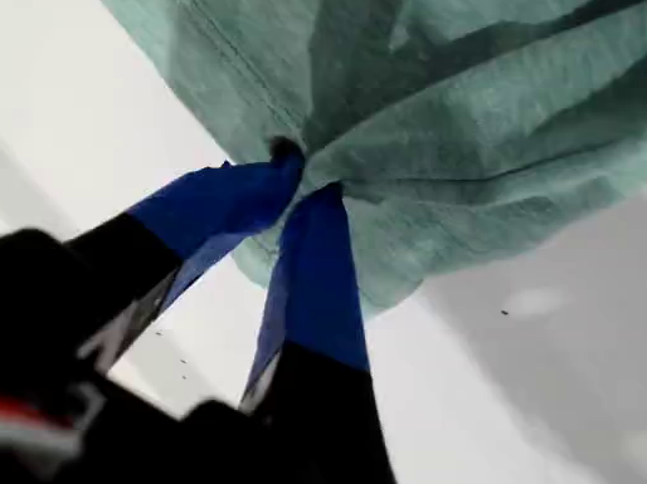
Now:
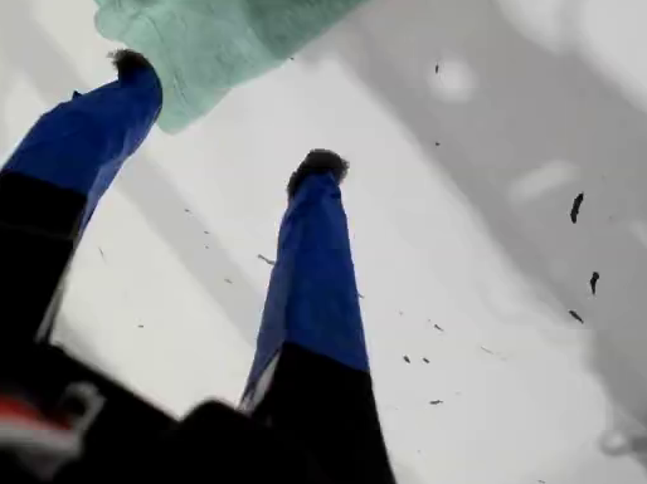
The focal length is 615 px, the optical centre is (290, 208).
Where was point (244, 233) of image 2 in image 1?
[226, 369]
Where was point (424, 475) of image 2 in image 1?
out of view
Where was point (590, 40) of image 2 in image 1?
out of view
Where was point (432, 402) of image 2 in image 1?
out of view
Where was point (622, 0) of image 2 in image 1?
out of view
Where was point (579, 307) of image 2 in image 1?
out of view
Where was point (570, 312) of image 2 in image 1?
out of view
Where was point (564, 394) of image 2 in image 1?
out of view
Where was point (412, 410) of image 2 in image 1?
out of view
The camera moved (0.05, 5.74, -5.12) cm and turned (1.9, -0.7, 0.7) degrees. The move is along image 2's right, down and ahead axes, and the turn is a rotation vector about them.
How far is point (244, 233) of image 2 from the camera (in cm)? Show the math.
In image 1: (226, 369)
Lens distortion: small
With the camera's turn undone = (226, 369) rotated by (-1.9, 0.7, -0.7) degrees = (235, 392)
Shift in y = 392 - 233 = 159 px
Pixels from centre = 392 - 208 = 184 px
Depth = (focal length × move down - pixels from centre × move ahead) / shift = (615 × 5.74 - 184 × (-5.12)) / 159 = (3530.1 - (-942.08)) / 159 = 4472.18 / 159 = 28.1 cm
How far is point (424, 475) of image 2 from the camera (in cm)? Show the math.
In image 1: out of view, so can't triangulate
Estimated depth ≈ 32.2 cm
